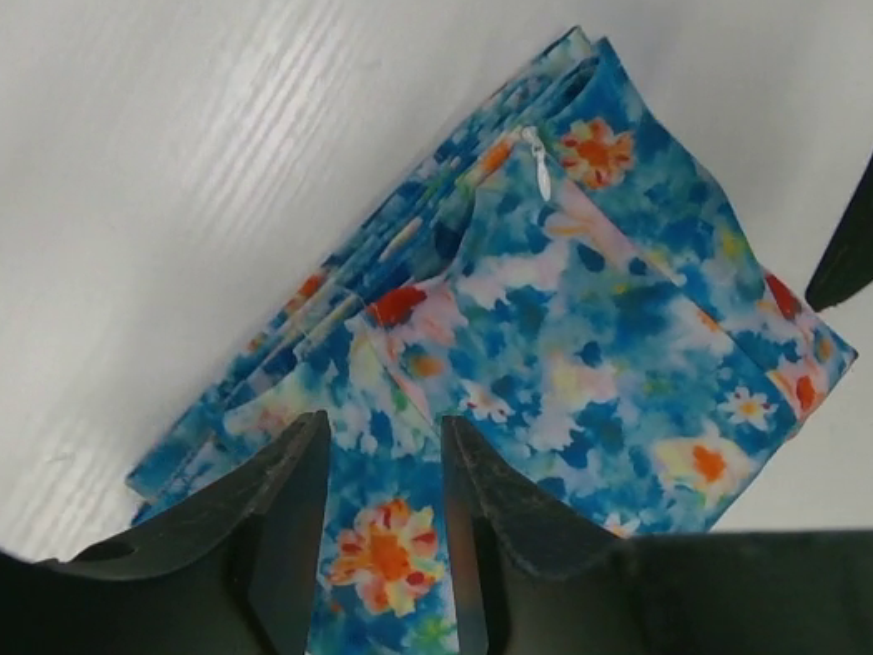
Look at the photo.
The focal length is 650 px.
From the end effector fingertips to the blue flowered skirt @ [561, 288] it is 4 in.
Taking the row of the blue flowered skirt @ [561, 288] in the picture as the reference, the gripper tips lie below it.
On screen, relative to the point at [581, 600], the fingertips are higher.
